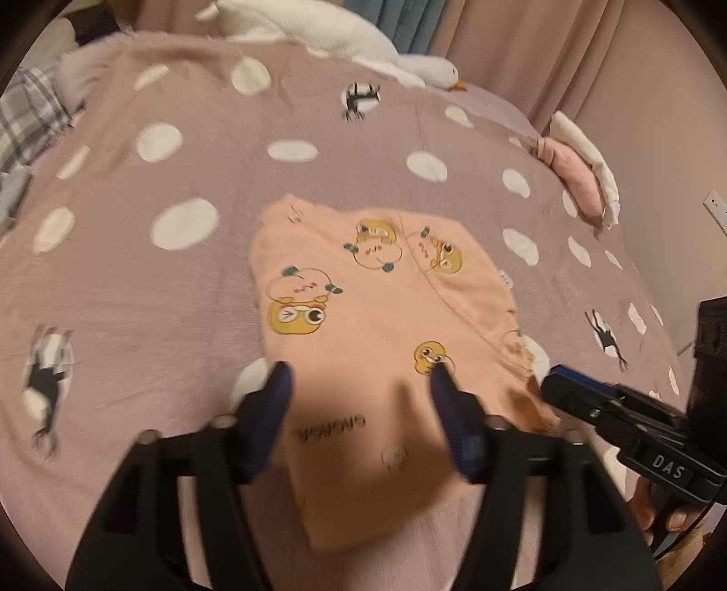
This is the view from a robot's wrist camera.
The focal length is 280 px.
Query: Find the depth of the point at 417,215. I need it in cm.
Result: 24.5 centimetres
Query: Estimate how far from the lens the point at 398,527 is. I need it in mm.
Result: 118 millimetres
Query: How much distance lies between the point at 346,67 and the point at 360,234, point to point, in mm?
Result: 439 millimetres
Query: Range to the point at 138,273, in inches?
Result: 6.9 inches
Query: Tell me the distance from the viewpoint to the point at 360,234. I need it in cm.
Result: 22.3 centimetres
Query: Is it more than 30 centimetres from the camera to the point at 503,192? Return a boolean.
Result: True
